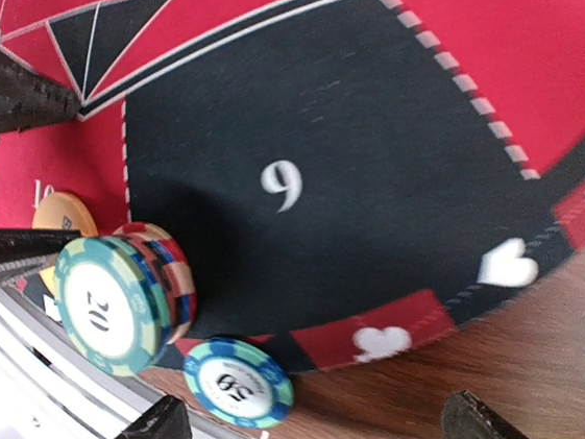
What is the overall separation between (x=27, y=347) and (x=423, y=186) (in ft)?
0.752

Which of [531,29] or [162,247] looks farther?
[162,247]

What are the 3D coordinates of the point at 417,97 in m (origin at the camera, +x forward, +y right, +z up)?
(0.085, 0.032, 0.032)

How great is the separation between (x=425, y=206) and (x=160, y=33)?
10.2 cm

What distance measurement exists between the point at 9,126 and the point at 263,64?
0.333 feet

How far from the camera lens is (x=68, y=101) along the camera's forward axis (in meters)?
0.110

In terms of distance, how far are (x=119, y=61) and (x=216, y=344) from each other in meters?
0.106

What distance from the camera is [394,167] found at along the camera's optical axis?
90mm

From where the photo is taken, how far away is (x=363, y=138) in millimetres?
91

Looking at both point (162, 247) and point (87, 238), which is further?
point (162, 247)

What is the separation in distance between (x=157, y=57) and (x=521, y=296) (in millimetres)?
137

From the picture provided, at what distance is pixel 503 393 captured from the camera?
0.090 m

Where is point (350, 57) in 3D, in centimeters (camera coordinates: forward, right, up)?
(8.9, 1.5, 4.4)

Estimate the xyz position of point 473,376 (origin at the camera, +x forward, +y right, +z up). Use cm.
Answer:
(9.3, 5.6, -4.9)

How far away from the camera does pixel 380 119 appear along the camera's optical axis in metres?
0.089

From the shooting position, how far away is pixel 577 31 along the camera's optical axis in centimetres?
6.8

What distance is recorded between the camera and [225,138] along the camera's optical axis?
0.103m

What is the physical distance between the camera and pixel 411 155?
8.8 centimetres

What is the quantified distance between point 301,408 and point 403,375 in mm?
38

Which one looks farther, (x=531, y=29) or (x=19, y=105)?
(x=19, y=105)

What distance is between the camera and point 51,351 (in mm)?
154
